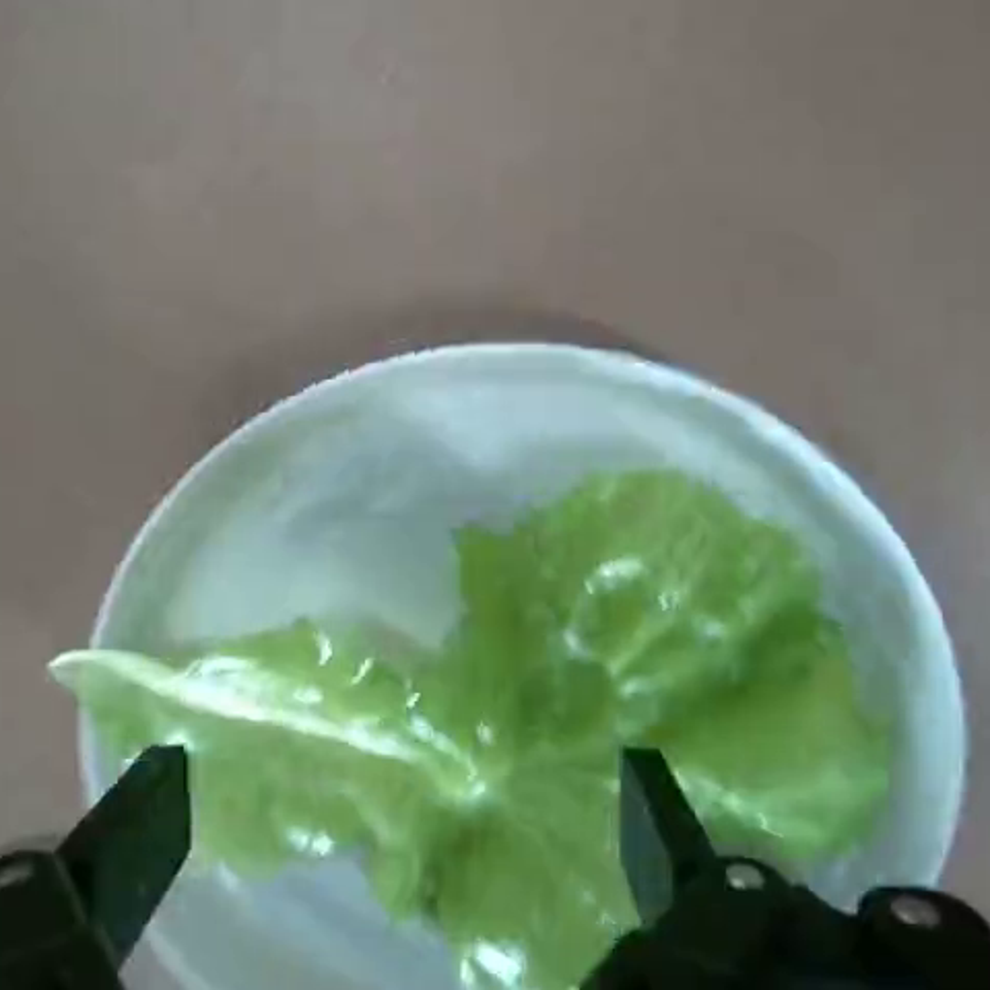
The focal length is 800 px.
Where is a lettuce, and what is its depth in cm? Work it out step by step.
Pixel: (613, 704)
Endpoints: (213, 855), (844, 643)
Size in the image = sqrt((844 - 213)**2 + (855 - 643)**2) = 666 px
Actual size ~ 14.4 cm
Distance = focal length * actual size / size in the image = 800 * 14.4 / 666 = 17.3 cm
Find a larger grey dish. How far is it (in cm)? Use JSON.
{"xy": [306, 485], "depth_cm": 17.1}
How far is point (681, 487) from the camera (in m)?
0.16
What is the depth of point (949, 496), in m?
0.17
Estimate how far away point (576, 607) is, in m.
0.17
